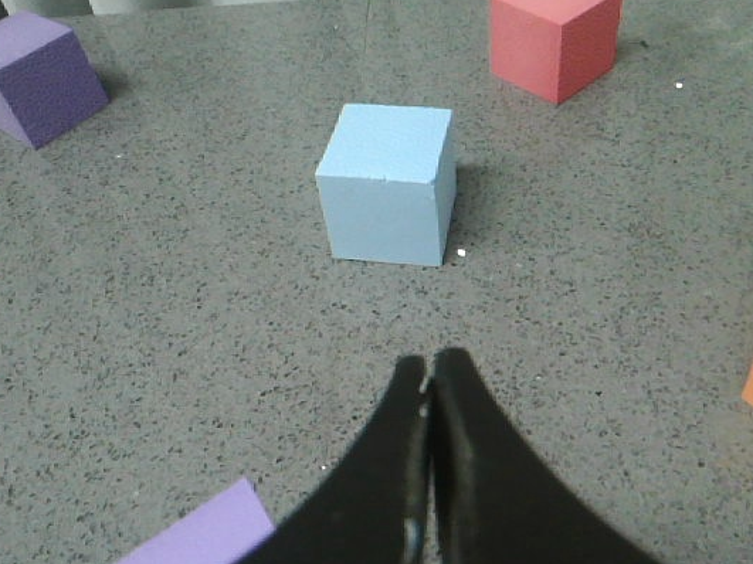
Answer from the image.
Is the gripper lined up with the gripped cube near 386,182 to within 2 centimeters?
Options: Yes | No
No

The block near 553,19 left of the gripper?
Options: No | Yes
No

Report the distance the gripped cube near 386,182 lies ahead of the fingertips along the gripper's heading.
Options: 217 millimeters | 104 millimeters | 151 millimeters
217 millimeters

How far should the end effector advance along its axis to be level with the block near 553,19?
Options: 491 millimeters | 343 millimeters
343 millimeters

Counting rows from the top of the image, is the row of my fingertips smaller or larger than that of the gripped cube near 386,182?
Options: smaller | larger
larger

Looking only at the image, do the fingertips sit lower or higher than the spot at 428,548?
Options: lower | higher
higher

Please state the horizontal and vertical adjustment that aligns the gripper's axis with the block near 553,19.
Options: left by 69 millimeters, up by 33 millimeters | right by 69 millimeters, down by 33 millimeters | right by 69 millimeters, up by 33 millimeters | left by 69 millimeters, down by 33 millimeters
right by 69 millimeters, up by 33 millimeters

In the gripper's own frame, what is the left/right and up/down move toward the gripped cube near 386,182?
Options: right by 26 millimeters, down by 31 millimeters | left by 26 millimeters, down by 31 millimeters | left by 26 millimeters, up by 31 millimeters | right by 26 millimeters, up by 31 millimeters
left by 26 millimeters, down by 31 millimeters

